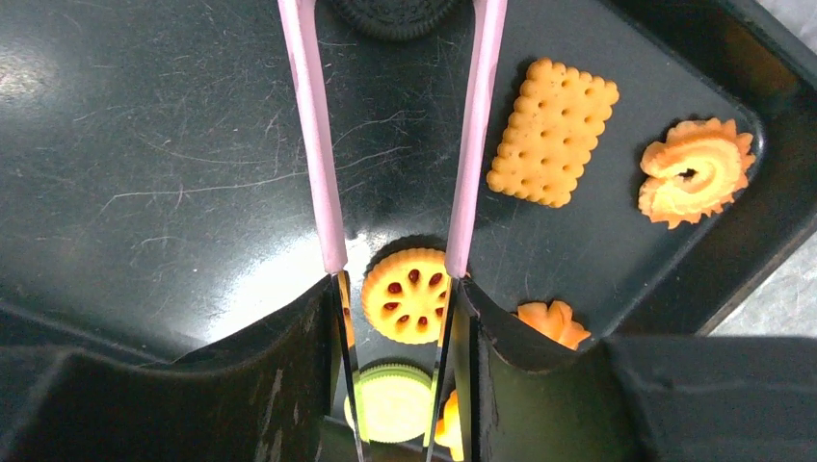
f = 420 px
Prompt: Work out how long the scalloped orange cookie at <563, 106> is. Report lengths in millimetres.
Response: 46 millimetres

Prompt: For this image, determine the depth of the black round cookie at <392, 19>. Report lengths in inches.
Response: 4.8 inches

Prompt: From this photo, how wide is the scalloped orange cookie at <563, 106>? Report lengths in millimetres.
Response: 31 millimetres

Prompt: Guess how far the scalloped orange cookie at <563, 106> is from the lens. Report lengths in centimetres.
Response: 14.0 centimetres

